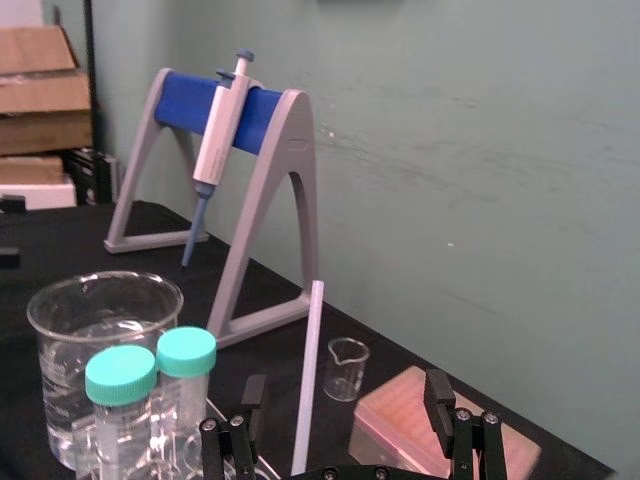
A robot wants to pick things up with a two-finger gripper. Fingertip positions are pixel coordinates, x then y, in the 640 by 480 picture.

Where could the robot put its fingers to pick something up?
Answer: [[313, 366], [373, 381]]

